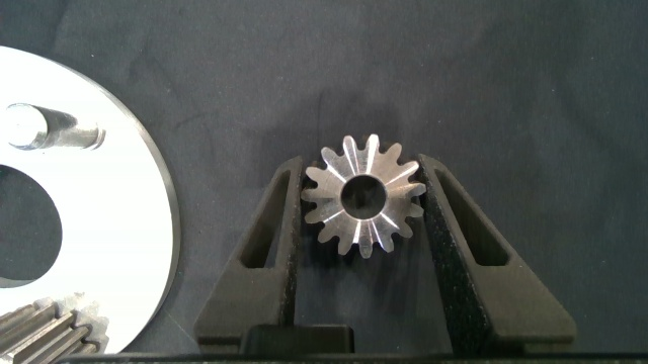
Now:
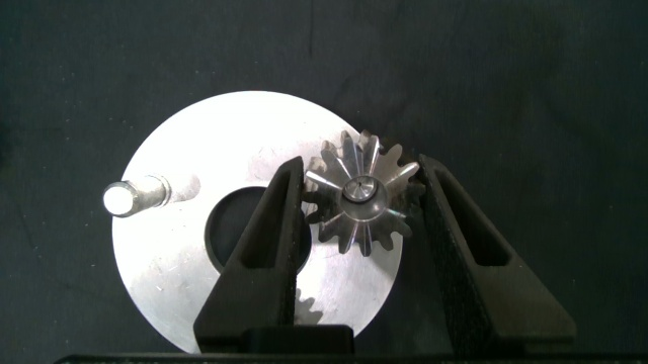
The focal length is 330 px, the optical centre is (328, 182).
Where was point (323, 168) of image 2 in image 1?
moved
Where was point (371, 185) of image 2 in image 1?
moved
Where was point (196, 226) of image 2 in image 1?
out of view
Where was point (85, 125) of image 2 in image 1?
out of view
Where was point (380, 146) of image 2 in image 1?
on the gripper
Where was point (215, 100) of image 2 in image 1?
out of view
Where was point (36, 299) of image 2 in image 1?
out of view
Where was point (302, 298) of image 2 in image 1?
[75, 289]
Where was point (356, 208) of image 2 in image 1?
moved
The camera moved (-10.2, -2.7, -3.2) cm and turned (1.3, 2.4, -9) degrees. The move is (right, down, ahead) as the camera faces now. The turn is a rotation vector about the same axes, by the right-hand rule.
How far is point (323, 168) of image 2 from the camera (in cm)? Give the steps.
Same point in image 1: it moved, so can't triangulate
Estimated depth ≈ 11.3 cm
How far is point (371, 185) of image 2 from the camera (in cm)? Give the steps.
Same point in image 1: it moved, so can't triangulate
Estimated depth ≈ 10.8 cm
